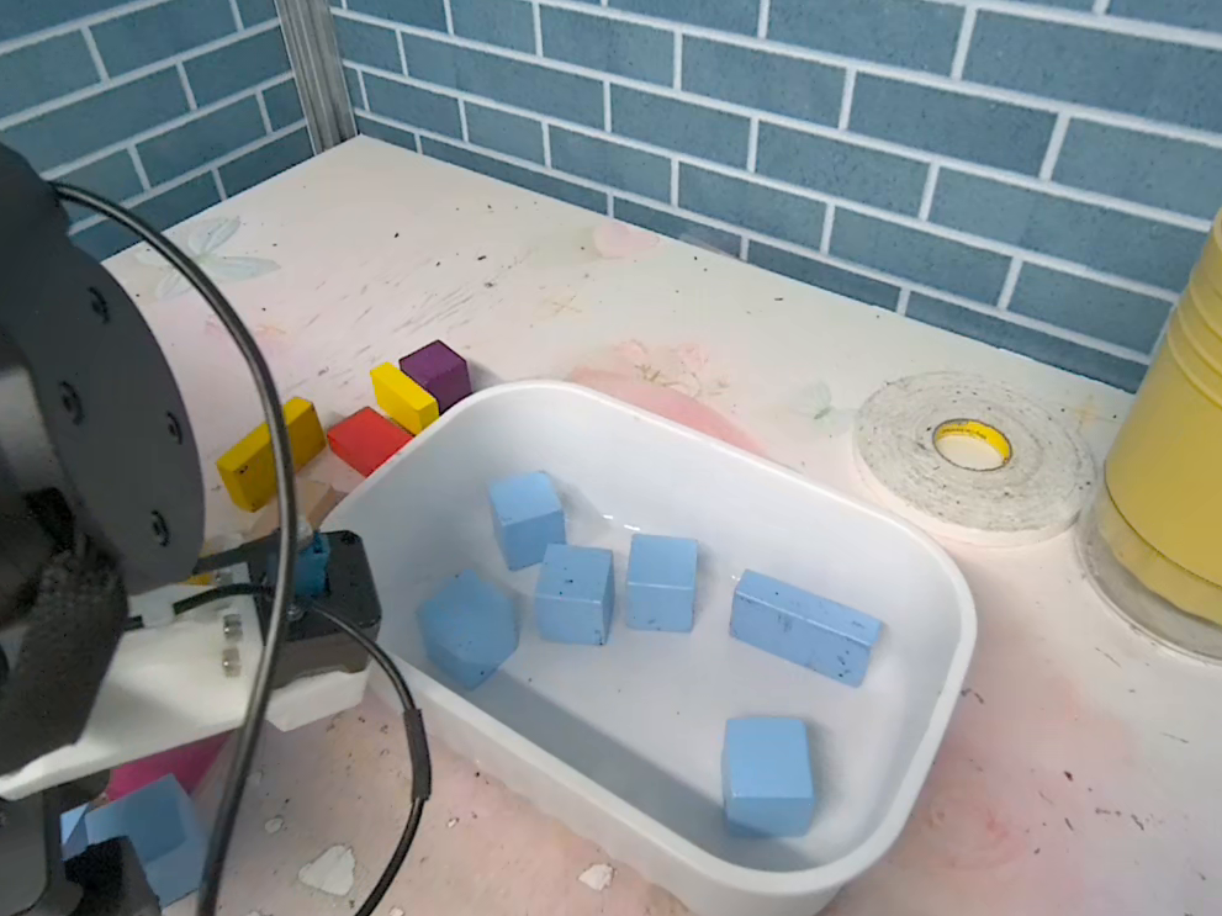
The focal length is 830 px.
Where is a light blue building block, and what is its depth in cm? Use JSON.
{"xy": [784, 619], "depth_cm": 36.1}
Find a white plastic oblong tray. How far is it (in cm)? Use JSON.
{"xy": [596, 727], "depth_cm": 35.7}
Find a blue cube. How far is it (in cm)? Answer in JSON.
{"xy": [768, 768], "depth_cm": 30.8}
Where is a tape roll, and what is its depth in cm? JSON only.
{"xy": [941, 424], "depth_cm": 47.9}
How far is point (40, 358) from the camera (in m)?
0.132
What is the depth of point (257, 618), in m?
0.230
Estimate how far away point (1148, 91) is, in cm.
43.7
